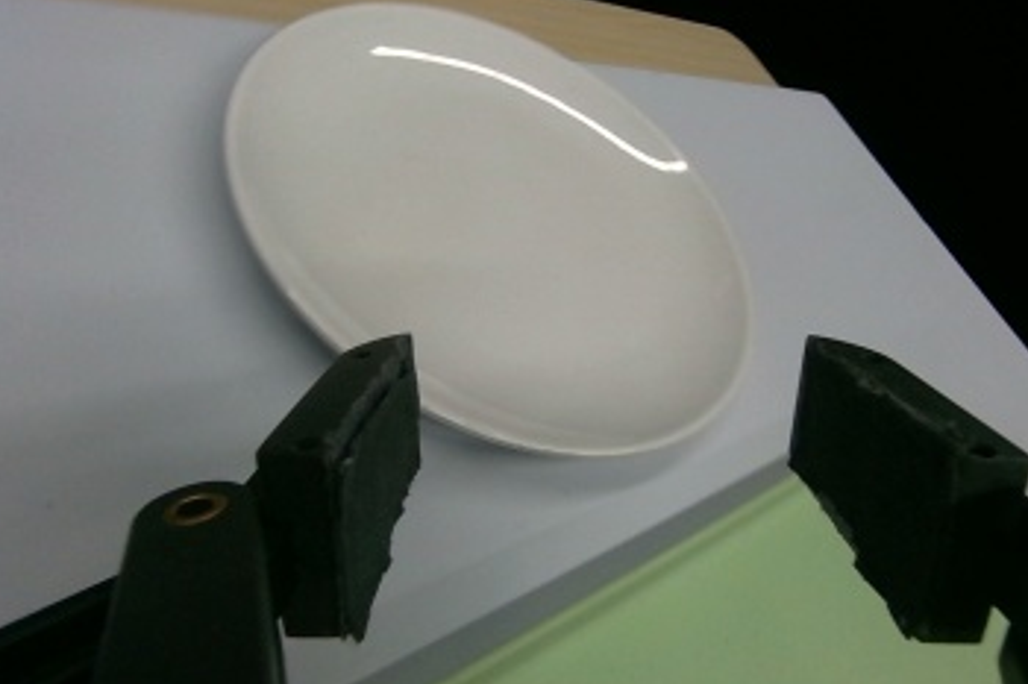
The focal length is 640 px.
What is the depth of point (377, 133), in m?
0.240
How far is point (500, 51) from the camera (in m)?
0.287
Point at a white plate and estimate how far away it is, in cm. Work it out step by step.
Location: (489, 224)
Endpoints: (249, 61), (723, 392)
Size in the image = sqrt((723 - 249)^2 + (392 - 61)^2) = 578 px
Physical size: about 19.9 cm
Distance = focal length * physical size / size in the image = 640 * 19.9 / 578 = 22.0 cm
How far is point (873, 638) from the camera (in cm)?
22.4
